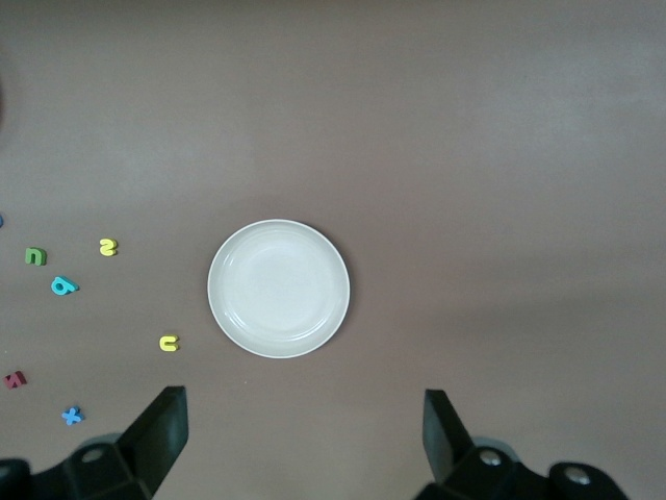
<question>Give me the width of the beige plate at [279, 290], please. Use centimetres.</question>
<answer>20.0 cm.</answer>
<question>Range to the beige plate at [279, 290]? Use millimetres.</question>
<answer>582 mm.</answer>
